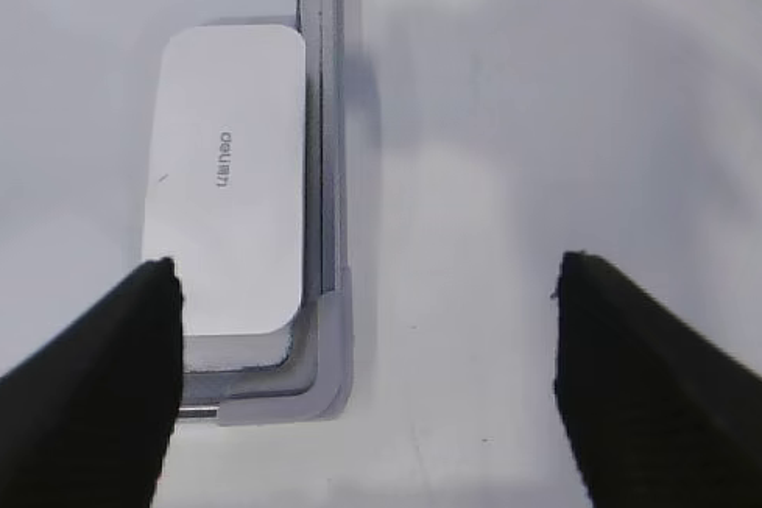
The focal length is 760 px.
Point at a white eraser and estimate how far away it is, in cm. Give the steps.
Pixel: (225, 172)
Endpoints: (221, 336), (226, 27)
Size in pixels = sqrt((226 - 221)^2 + (336 - 27)^2) = 309 px
Real size: about 13.1 cm
Distance = focal length * real size / size in pixels = 760 * 13.1 / 309 = 32.2 cm
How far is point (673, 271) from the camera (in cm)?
32.5
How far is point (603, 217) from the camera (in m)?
0.33
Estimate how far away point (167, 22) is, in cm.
36.5
